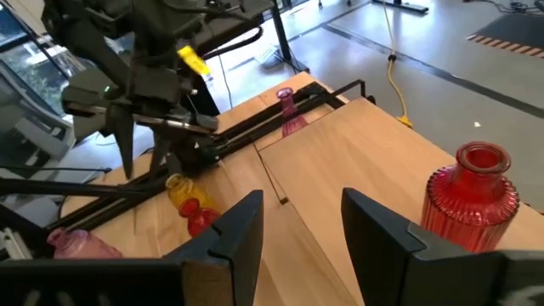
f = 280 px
Seen from the camera, the red vase at 472,195 lies at a depth of 19.4 centimetres.
In the real scene, point 185,60 and the red vase at 472,195 are separated by 33.7 centimetres, point to point.
Between point 331,200 and point 24,39, the object deeper in the scene is point 24,39.
